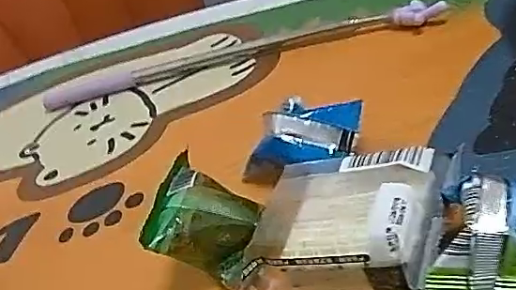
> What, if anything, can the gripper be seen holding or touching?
Nothing visible
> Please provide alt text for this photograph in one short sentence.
Several packaged items and a slender stick with lilac ends lie on an orange surface decorated with a cartoon cat and a paw print.
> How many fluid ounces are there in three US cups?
There are 24 US fluid ounces in three US cups.
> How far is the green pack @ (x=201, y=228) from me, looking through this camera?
273 millimetres
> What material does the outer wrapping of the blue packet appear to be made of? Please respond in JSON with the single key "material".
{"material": "plastic or foil film"}
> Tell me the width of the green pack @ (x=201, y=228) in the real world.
41 millimetres
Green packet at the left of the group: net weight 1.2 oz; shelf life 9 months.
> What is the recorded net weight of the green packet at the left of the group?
The recorded net weight of the green packet is 1.2 oz.
